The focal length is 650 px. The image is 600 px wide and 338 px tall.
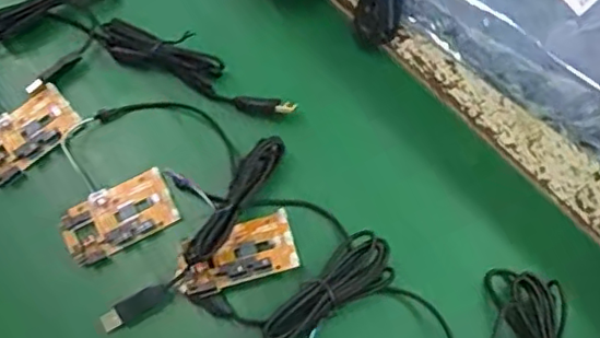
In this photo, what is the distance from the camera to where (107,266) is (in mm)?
533

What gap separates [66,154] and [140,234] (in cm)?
9.4

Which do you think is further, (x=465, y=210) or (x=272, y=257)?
(x=465, y=210)

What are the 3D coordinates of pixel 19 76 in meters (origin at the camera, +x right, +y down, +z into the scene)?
(-0.235, -0.078, 0.545)

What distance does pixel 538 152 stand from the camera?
468 millimetres

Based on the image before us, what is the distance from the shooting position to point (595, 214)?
45.1cm

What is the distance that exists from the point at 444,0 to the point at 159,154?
0.838ft

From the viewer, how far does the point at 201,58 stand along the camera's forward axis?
491 mm

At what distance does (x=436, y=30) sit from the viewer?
0.502 metres

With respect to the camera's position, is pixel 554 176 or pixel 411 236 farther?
pixel 411 236

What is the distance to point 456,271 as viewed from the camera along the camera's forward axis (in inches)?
19.76

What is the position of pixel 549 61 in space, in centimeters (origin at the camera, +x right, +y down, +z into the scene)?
(18.1, -7.8, 46.9)

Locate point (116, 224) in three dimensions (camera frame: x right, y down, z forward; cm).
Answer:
(-13.3, 4.0, 47.0)

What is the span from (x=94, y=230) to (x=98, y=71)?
0.137 metres

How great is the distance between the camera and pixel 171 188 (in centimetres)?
47.9

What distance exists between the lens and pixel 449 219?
0.510 meters

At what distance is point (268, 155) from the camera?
466mm

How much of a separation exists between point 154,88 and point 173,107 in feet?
0.071

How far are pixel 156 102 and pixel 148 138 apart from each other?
38 mm

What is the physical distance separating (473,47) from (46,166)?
13.46 inches

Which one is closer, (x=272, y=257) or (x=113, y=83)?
(x=272, y=257)
